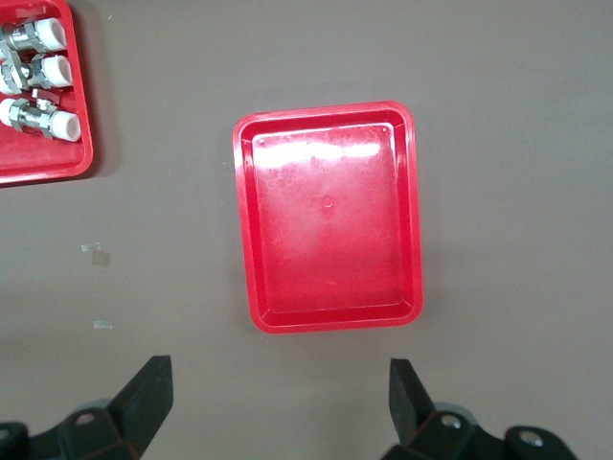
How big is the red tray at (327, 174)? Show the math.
Actual span ≈ 33.1 cm
Opposite edges: (321, 107), (339, 329)
Span in pixels = sqrt((339 - 321)^2 + (329 - 107)^2) = 223 px
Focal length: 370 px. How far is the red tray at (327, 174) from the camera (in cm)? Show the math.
Distance = focal length * actual span / span in pixels = 370 * 33.1 / 223 = 54.9 cm
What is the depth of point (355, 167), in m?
0.566
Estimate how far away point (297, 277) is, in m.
0.589
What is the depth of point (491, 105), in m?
0.548
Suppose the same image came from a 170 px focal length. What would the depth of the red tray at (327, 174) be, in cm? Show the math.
Distance = focal length * actual span / span in pixels = 170 * 33.1 / 223 = 25.2 cm
